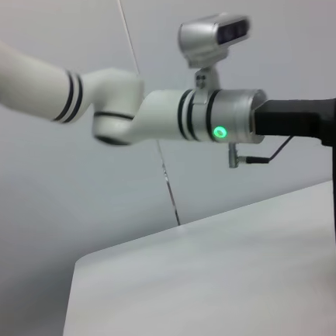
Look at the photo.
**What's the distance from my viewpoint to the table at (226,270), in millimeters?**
606 mm

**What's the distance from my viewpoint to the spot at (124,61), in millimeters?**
814 mm

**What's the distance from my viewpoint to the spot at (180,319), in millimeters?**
516 mm

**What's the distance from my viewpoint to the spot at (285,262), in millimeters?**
584 mm

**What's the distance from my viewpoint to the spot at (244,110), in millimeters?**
511 mm

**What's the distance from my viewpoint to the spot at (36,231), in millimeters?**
839 mm

